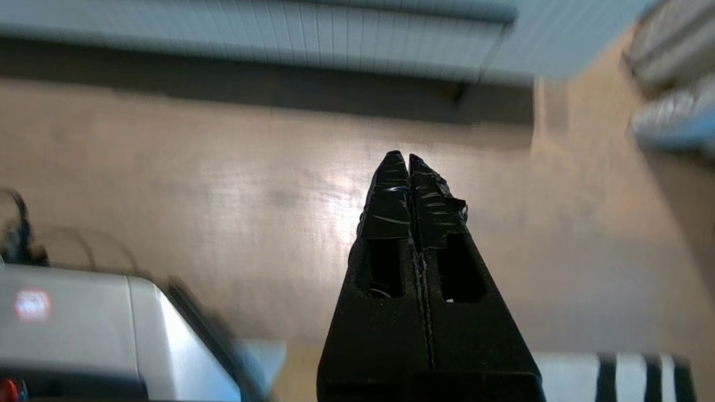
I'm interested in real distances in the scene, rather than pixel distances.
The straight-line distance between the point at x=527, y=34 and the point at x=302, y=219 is 45 cm.
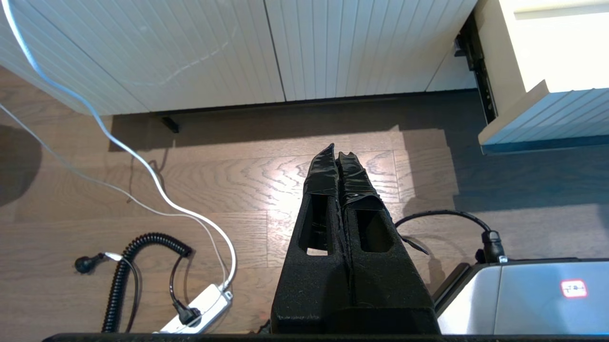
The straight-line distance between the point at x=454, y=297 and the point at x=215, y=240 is 50 cm.
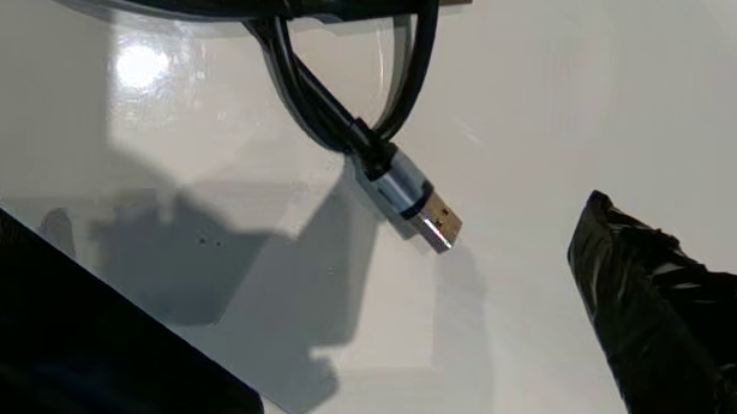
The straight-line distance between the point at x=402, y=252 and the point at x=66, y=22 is 13 cm.
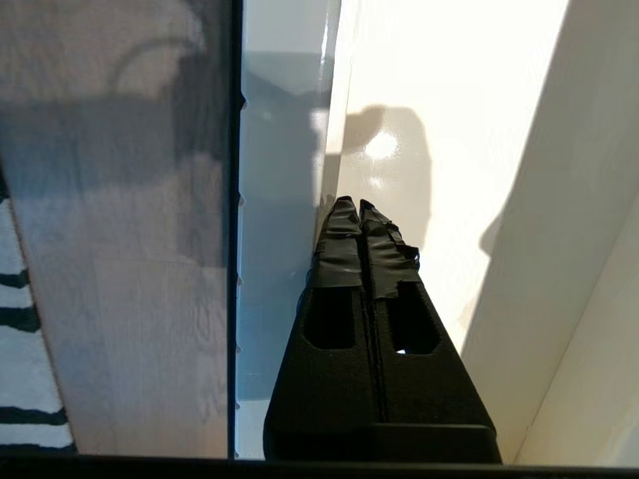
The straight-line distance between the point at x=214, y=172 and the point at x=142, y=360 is 32 cm.
